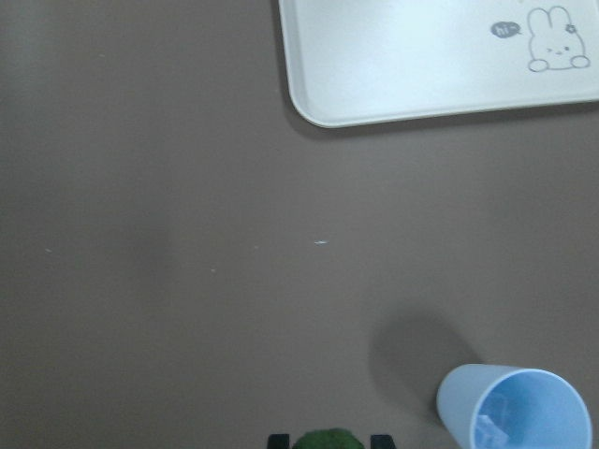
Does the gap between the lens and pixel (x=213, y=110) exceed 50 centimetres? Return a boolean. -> false
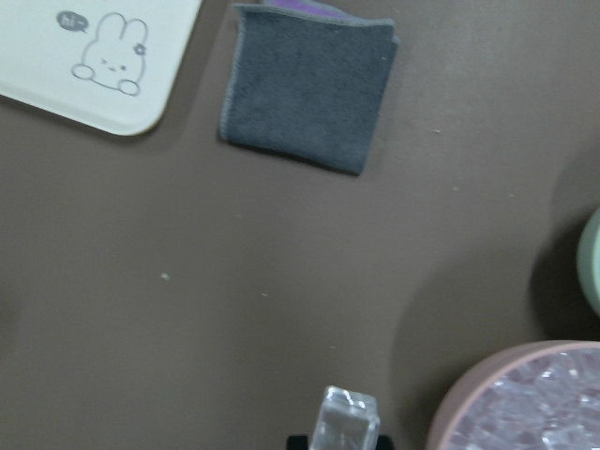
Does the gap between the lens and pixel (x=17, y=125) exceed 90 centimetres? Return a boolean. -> false
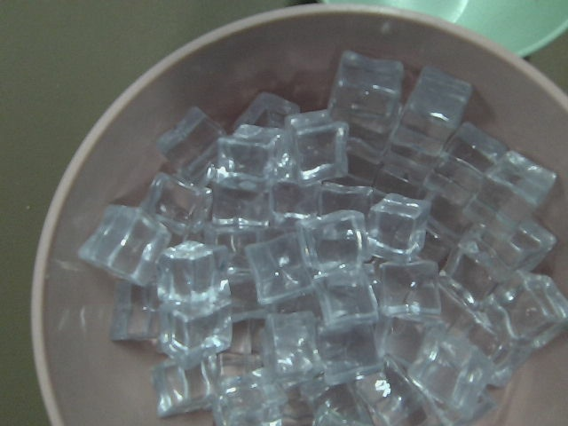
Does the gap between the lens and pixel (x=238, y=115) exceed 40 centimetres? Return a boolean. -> false
